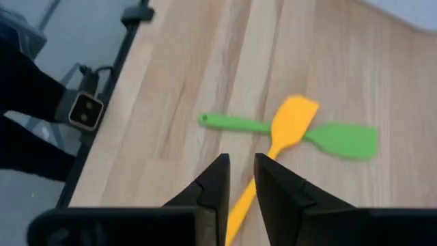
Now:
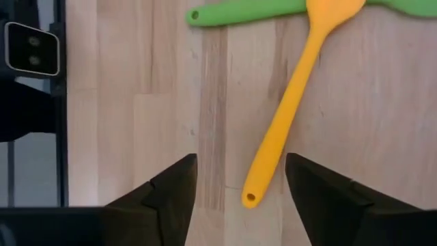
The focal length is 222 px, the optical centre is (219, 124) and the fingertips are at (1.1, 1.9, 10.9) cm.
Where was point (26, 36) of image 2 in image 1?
[86, 102]
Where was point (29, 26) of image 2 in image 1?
[90, 95]
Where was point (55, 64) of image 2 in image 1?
[95, 122]
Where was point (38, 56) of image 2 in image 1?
[87, 114]
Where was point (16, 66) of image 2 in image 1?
[72, 118]
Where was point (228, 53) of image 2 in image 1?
[220, 146]
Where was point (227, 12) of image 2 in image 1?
[224, 121]
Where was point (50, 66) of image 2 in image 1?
[91, 122]
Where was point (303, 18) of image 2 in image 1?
[268, 138]
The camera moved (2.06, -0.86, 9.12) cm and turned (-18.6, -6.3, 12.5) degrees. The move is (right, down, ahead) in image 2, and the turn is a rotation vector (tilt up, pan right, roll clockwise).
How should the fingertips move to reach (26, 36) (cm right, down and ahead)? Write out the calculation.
Same point in image 1: (86, 102)
Lens distortion: small
Corrected for the turn = (86, 102) rotated by (18.6, 6.3, -12.5) degrees = (100, 57)
Shift in x = 100 - 26 = 74 px
Pixels from centre = 100 - 219 = -119 px
Depth = (focal length · move right - pixels from centre · move ahead) / shift = (222 · 2.06 - (-119) · 9.12) / 74 = (457.32 - (-1085.28)) / 74 = 1542.6 / 74 = 20.8 cm
Right of the camera ≈ -18.3 cm
Down from the camera ≈ -8.4 cm
From the fingertips = (right, down, depth) - fingertips = (-18.3, -8.4, 20.8) - (1.1, 1.9, 10.9) = (-19.4, -10.3, 9.9) cm
If I closed now, would that point be between the fingertips? no
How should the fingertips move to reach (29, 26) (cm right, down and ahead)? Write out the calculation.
Same point in image 1: (90, 95)
Lens distortion: small
Corrected for the turn = (90, 95) rotated by (18.6, 6.3, -12.5) degrees = (101, 48)
Shift in x = 101 - 29 = 72 px
Pixels from centre = 101 - 219 = -118 px
Depth = (focal length · move right - pixels from centre · move ahead) / shift = (222 · 2.06 - (-118) · 9.12) / 72 = (457.32 - (-1076.16)) / 72 = 1533.48 / 72 = 21.3 cm
Right of the camera ≈ -18.5 cm
Down from the camera ≈ -9.6 cm
From the fingertips = (right, down, depth) - fingertips = (-18.5, -9.6, 21.3) - (1.1, 1.9, 10.9) = (-19.6, -11.5, 10.4) cm
If I closed now, would that point be between the fingertips? no
